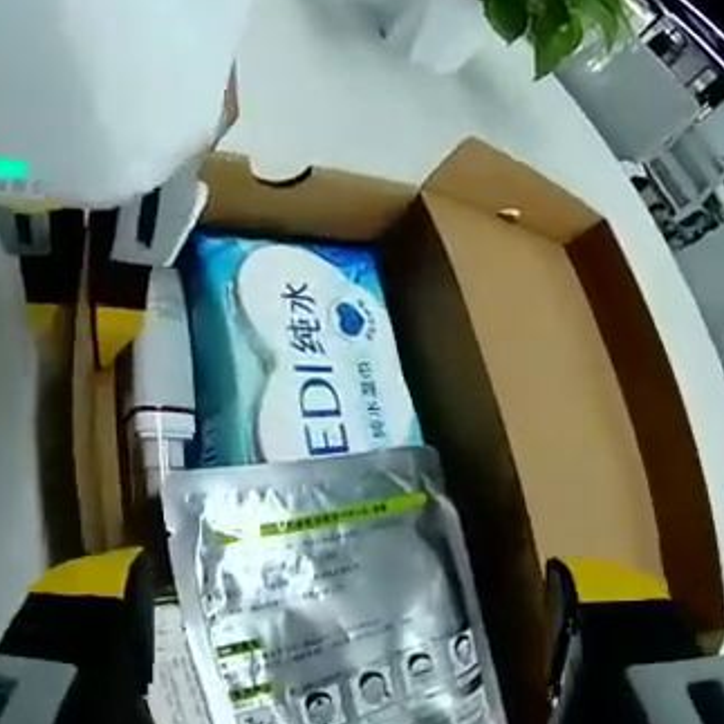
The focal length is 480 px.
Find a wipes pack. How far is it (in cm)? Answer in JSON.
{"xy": [308, 364], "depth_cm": 18.9}
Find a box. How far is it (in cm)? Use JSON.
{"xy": [543, 364], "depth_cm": 22.2}
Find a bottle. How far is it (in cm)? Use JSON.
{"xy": [162, 420], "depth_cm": 18.4}
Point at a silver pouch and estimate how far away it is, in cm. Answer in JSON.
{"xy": [341, 633], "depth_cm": 14.3}
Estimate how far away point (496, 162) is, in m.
0.227
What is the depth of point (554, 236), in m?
0.298
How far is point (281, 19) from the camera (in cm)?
45.0
